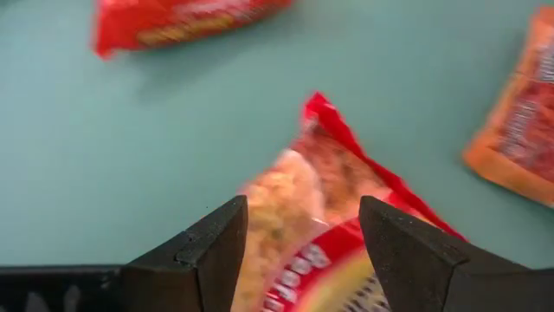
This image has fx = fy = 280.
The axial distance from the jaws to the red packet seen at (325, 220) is 0.006 m.
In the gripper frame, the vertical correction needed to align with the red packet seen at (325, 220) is 0.010 m down.
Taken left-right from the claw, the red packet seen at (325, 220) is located 0.009 m right.
